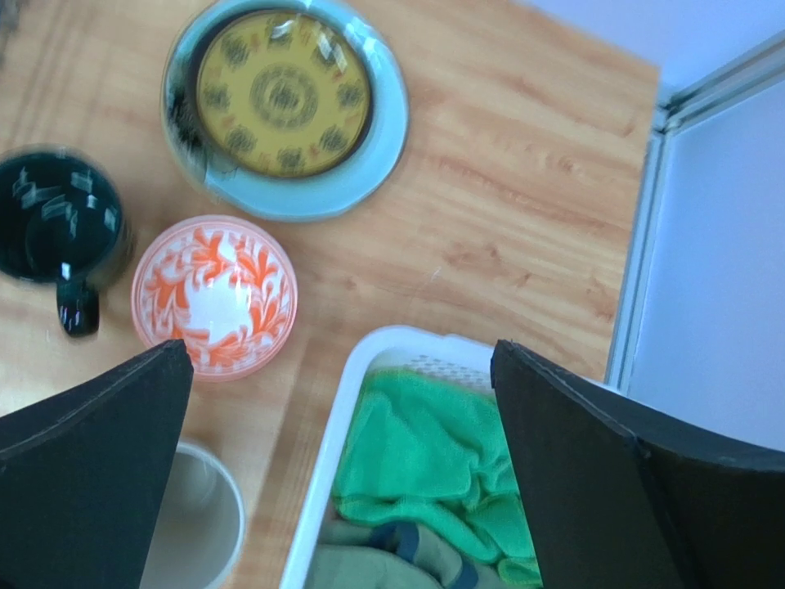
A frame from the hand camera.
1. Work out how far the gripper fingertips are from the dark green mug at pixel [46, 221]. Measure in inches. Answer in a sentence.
The separation between the fingertips and the dark green mug at pixel [46, 221] measures 13.4 inches.
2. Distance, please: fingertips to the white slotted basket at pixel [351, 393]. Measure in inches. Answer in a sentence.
Measured from the fingertips, the white slotted basket at pixel [351, 393] is 7.5 inches away.
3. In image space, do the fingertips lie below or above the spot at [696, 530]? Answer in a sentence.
In the frame, the fingertips are above the spot at [696, 530].
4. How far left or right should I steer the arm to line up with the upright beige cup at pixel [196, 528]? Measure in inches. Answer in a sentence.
The side-to-side move that centers the gripper on the upright beige cup at pixel [196, 528] is 4.2 inches left.
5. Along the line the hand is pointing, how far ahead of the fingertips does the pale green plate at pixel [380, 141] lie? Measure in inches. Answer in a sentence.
The fingertips would draw even with the pale green plate at pixel [380, 141] after a forward move of 11.6 inches.
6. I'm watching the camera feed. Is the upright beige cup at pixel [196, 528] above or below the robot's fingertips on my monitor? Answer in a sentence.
The upright beige cup at pixel [196, 528] appears below the robot's fingertips in the picture.
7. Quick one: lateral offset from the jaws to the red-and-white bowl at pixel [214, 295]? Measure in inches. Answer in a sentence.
The lateral offset of the red-and-white bowl at pixel [214, 295] from the gripper fingertips is 4.0 inches left.
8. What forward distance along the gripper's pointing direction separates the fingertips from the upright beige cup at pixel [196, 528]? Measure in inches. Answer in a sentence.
The remaining forward travel before the fingers are even with the upright beige cup at pixel [196, 528] is 1.2 inches.
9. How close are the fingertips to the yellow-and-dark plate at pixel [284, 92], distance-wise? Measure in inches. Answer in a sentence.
The separation between the fingertips and the yellow-and-dark plate at pixel [284, 92] measures 13.5 inches.
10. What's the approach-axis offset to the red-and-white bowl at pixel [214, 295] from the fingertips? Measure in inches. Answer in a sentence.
Moving straight along its axis, the tool tip reaches the level of the red-and-white bowl at pixel [214, 295] after 7.0 inches.
